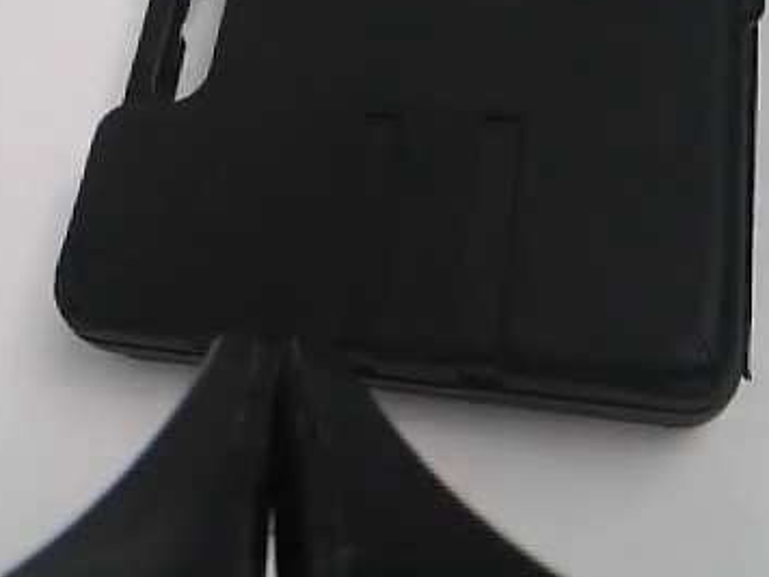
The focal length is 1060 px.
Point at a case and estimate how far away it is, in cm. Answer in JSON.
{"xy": [456, 160], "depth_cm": 33.7}
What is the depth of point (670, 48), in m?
0.330
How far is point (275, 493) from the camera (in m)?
0.104
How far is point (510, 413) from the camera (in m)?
0.353
